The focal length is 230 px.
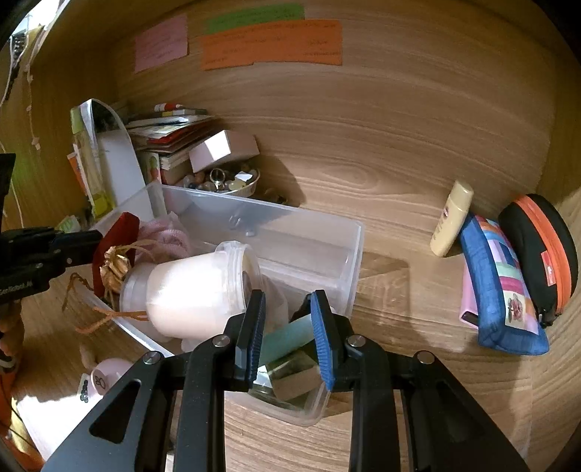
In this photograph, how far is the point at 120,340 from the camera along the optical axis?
163 millimetres

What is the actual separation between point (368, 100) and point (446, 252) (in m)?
0.217

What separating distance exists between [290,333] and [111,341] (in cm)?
19.8

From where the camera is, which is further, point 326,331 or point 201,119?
point 201,119

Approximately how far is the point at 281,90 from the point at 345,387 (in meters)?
0.315

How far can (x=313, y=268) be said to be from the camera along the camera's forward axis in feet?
0.807

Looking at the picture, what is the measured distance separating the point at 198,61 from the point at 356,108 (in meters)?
0.251

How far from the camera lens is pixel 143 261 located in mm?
160

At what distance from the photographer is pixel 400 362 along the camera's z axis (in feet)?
0.216

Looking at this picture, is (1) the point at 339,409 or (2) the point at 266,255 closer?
(1) the point at 339,409

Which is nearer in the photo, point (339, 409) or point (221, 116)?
point (339, 409)

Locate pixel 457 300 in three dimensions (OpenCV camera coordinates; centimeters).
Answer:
(19.3, 7.3, 20.7)

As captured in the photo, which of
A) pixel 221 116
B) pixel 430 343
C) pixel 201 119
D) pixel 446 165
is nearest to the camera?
pixel 430 343

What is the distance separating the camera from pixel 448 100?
189 mm

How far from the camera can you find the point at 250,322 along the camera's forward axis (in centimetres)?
8.6

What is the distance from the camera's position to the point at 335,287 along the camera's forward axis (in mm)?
226

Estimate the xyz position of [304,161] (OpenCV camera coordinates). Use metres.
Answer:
(0.021, -0.106, 0.312)

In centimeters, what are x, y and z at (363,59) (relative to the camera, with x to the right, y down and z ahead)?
(8.7, -20.9, 20.2)

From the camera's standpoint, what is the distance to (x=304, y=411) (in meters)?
0.081

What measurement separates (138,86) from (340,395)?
0.563 m

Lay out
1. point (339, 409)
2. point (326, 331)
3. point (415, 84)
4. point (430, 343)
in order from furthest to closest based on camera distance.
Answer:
point (415, 84)
point (430, 343)
point (339, 409)
point (326, 331)

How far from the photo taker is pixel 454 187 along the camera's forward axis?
219 millimetres

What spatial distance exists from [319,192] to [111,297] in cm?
29.2
